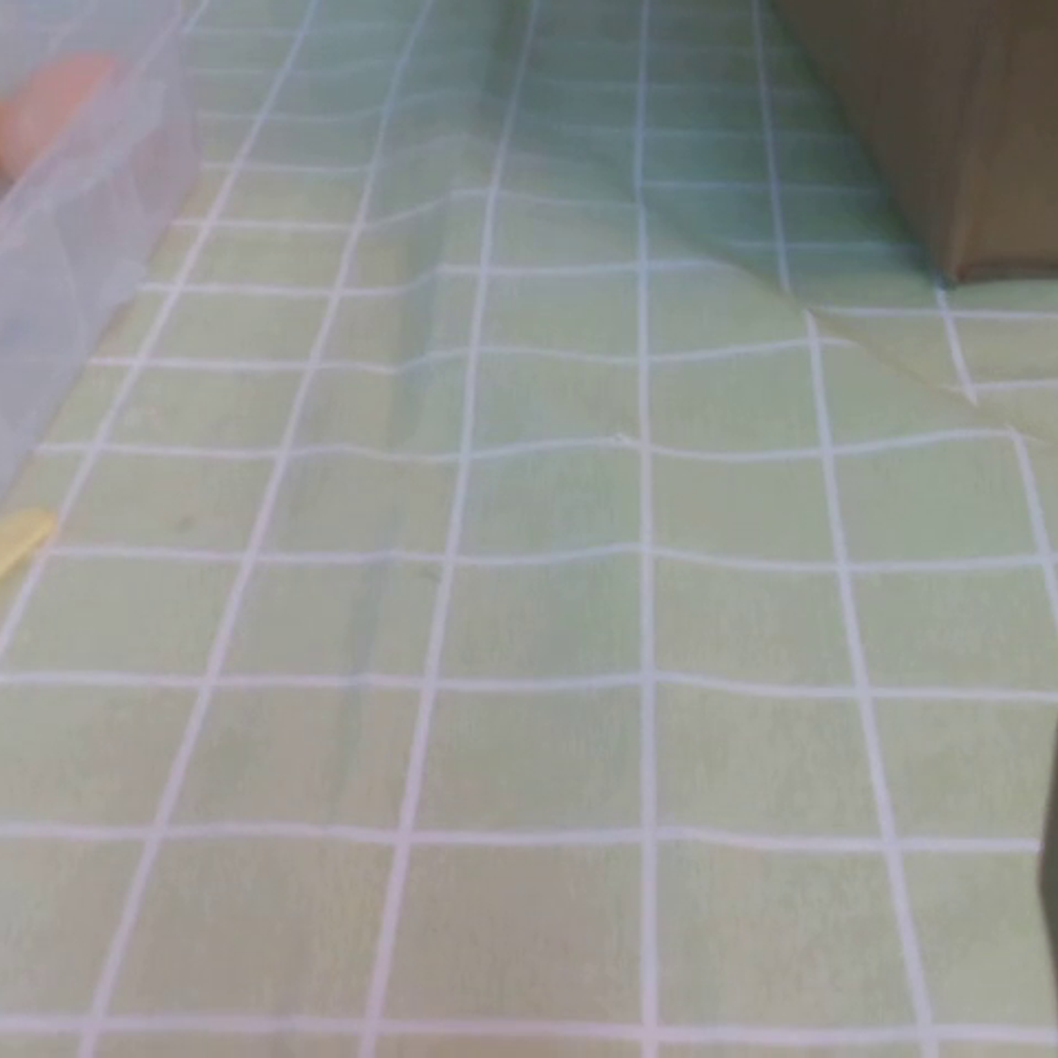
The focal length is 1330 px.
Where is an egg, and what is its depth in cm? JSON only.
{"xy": [36, 115], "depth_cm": 38.7}
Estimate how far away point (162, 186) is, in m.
0.392
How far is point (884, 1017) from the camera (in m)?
0.228
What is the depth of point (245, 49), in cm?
52.0
